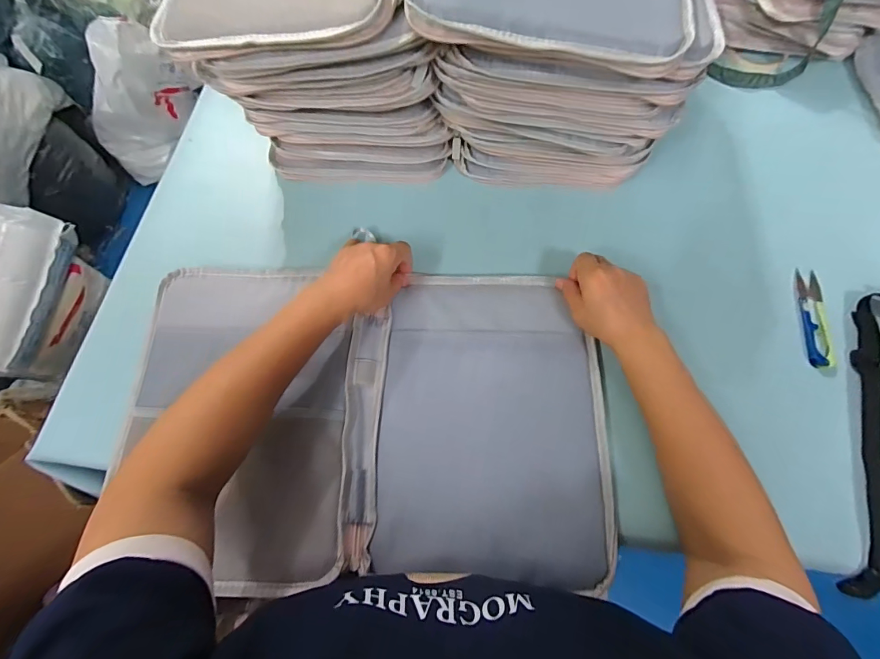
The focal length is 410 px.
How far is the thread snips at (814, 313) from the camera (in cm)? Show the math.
Edges: (799, 269), (817, 369)
True size: about 11.2 cm
Size in the image = sqrt((817 - 799)^2 + (369 - 269)^2) = 102 px
Distance = focal length * true size / size in the image = 410 * 11.2 / 102 = 45.0 cm
